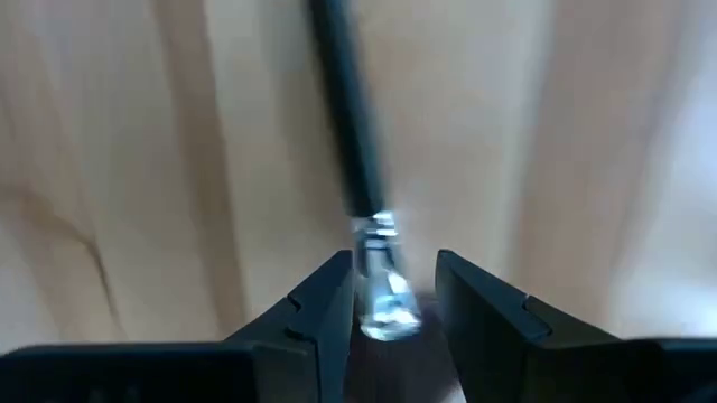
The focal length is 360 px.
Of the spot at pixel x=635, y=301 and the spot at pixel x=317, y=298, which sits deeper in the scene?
spot at pixel x=635, y=301

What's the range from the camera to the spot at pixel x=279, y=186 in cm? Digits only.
11

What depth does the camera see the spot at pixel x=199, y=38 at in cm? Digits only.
10

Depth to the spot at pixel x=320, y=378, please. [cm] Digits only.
6

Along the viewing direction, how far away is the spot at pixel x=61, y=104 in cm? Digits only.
10

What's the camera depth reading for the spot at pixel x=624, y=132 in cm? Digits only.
11

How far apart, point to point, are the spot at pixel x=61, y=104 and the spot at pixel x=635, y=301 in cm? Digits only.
20

